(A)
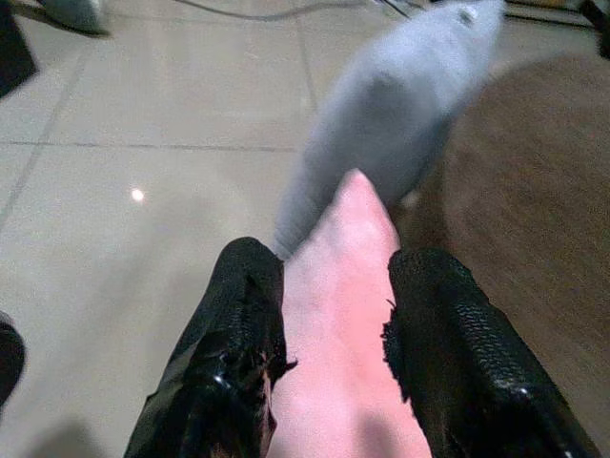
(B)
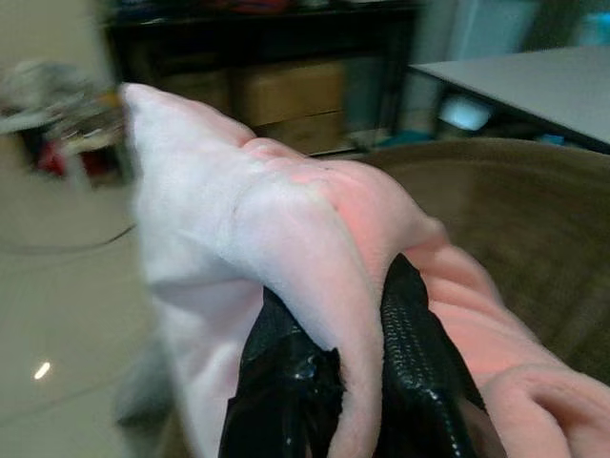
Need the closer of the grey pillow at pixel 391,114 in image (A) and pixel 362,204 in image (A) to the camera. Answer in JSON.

{"result": "pixel 362,204 in image (A)"}

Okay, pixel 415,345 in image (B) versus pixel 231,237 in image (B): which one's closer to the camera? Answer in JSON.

{"result": "pixel 415,345 in image (B)"}

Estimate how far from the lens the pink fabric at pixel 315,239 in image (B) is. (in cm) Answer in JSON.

{"result_cm": 6.3}

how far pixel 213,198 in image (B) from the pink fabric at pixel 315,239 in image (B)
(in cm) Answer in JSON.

{"result_cm": 5.5}

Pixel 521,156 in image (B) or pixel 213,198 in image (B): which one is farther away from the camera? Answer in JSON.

{"result": "pixel 521,156 in image (B)"}

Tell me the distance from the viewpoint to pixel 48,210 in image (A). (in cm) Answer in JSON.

{"result_cm": 67.1}

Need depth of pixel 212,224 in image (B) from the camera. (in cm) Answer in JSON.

{"result_cm": 10.2}

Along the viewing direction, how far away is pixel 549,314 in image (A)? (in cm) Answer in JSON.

{"result_cm": 17.7}

